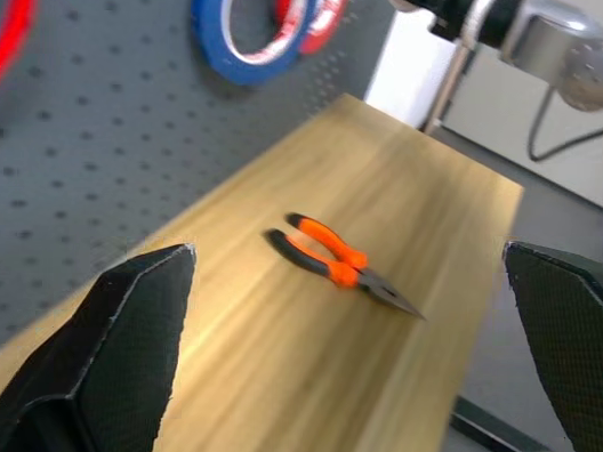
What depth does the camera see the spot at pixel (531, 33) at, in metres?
Its depth is about 0.377 m.
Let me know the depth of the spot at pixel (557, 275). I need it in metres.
Its depth is about 0.079 m.
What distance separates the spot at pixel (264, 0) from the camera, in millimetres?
Roughly 358 mm from the viewpoint.
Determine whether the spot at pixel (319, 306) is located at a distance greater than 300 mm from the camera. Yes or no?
Yes.
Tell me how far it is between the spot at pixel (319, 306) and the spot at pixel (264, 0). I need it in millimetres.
That's roughly 256 mm.
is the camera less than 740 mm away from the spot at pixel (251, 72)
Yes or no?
Yes.
